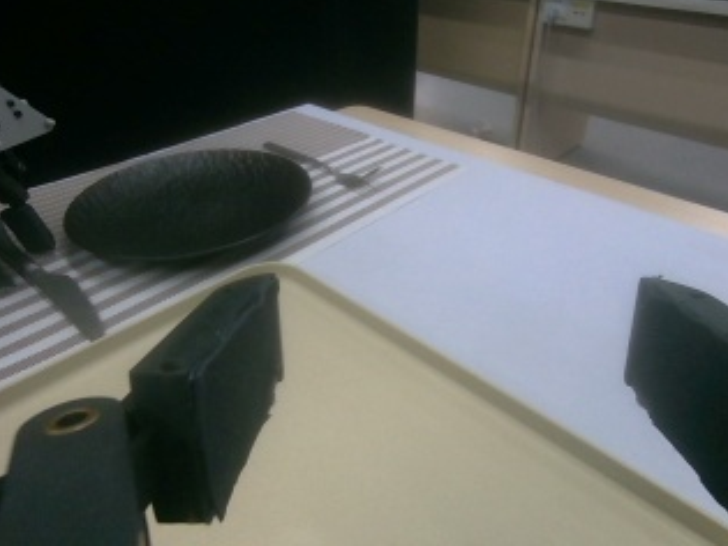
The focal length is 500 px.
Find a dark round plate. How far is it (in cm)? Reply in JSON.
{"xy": [195, 204], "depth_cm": 46.6}
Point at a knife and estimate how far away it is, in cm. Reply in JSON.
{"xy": [61, 288], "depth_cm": 37.3}
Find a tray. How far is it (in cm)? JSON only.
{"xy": [403, 459], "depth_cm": 26.0}
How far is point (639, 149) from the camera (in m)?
1.220
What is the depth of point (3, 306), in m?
0.355
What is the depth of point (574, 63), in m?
1.219
